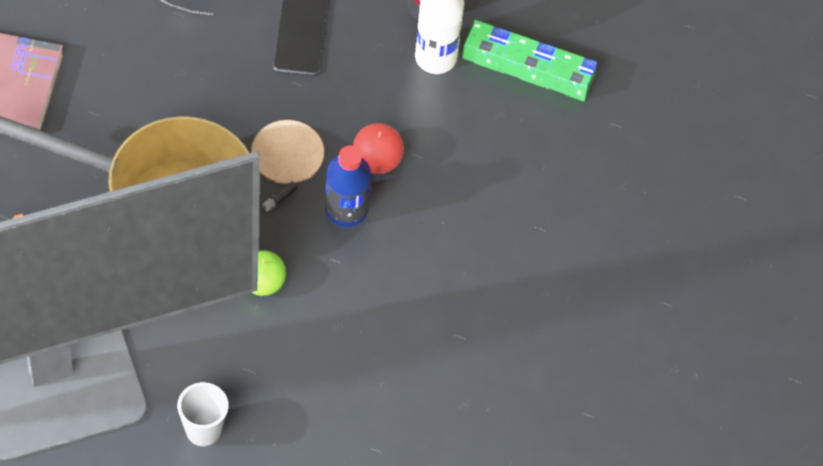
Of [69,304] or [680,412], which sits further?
[680,412]

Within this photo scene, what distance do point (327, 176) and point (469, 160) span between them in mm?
242

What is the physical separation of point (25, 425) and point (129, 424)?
0.452ft

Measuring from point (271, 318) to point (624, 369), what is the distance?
1.606 ft

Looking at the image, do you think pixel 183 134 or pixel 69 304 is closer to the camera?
pixel 69 304

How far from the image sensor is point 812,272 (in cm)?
390.5

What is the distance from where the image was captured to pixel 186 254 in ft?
11.647

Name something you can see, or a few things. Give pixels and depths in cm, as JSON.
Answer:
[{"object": "coaster", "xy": [288, 151], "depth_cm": 395.0}, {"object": "box", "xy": [529, 60], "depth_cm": 400.5}]

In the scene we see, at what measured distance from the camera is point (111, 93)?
156.91 inches

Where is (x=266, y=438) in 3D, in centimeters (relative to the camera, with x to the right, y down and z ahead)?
(-19.5, 27.5, 373.7)

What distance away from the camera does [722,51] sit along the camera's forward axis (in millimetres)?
4076

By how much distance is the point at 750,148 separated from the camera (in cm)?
399.9

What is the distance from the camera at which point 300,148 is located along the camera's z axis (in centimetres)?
395.4

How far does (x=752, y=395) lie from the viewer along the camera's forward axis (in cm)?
380.7

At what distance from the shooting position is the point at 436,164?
12.984 feet

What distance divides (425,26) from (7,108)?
23.70 inches

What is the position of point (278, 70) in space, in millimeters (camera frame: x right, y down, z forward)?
(-192, -234, 4011)
